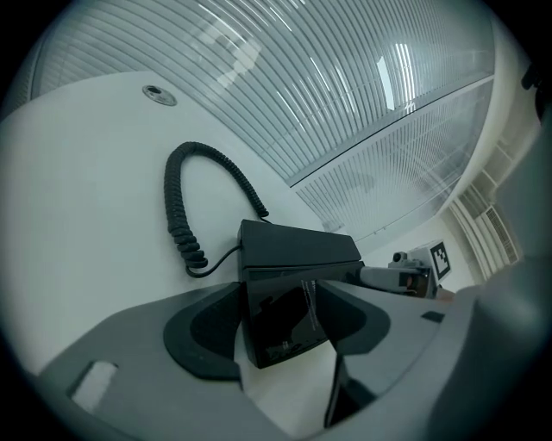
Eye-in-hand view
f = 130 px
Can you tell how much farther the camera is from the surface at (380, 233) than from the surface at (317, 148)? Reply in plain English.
The depth offset of the surface at (380, 233) relative to the surface at (317, 148) is 29.4 in.

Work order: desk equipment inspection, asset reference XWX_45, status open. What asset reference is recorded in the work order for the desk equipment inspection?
The asset reference recorded in the work order is XWX_45.

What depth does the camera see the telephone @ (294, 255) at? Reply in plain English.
Along the camera's viewing axis, the telephone @ (294, 255) is 4.8 in out.

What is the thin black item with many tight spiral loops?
A coiled cord

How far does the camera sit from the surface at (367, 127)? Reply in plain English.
In this image, the depth of the surface at (367, 127) is roughly 13.5 in.

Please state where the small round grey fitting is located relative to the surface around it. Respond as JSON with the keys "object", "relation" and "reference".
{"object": "small round grey fitting", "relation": "in", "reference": "white tabletop"}

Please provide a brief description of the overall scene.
A grey gripper with black pads reaches toward a black device that has a coiled cord and rests on a white tabletop. Behind the table are glass panels with horizontal blinds. At the right, another piece of equipment bears a black-and-white square marker.

